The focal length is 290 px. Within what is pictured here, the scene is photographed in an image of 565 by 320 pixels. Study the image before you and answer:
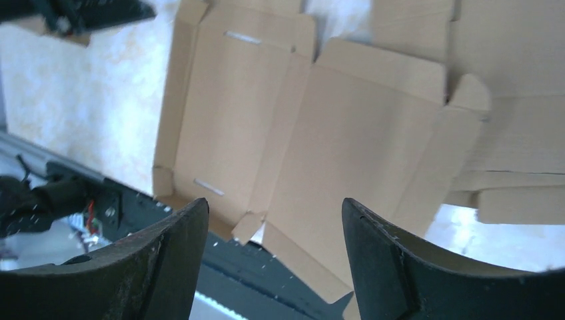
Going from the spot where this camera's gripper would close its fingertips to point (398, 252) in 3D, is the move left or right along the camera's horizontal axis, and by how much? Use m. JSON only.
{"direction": "right", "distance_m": 0.036}

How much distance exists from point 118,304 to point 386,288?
0.238 ft

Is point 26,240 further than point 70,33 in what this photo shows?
Yes

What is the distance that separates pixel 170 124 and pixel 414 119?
30.5 cm

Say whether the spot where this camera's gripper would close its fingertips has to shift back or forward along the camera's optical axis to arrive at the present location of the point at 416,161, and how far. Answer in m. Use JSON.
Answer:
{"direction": "forward", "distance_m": 0.097}

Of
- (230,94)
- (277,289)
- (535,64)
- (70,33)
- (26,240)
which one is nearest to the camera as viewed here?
(535,64)

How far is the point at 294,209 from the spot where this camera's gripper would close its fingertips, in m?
0.197

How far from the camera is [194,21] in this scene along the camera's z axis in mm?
351

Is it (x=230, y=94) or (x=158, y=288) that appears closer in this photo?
(x=158, y=288)

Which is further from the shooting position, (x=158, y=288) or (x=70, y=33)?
(x=70, y=33)

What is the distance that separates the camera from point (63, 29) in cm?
25.2

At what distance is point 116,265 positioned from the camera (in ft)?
0.213

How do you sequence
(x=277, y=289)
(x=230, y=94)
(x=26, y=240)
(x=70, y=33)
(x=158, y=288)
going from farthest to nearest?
(x=26, y=240), (x=277, y=289), (x=230, y=94), (x=70, y=33), (x=158, y=288)

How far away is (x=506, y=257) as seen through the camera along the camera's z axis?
0.264 meters

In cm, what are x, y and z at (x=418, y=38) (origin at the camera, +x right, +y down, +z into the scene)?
(10.9, -9.9, 22.9)

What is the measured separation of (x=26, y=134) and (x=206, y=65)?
462mm

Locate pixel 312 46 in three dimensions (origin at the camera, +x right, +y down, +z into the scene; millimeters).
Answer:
(31, -120, 299)

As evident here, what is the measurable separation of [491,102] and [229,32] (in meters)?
0.273

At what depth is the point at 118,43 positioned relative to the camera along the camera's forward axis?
0.411 m

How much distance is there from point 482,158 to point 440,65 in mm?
83

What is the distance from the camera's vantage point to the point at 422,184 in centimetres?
24.4

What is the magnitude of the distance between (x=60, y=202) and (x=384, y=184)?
1.612 feet

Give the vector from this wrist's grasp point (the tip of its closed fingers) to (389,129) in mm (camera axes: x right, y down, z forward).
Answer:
(97, -49, 102)

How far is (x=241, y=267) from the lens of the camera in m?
0.398

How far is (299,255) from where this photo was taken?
0.332 metres

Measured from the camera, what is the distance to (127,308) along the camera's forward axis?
0.224ft

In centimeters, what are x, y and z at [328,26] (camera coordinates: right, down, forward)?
(4.6, -13.6, 28.8)
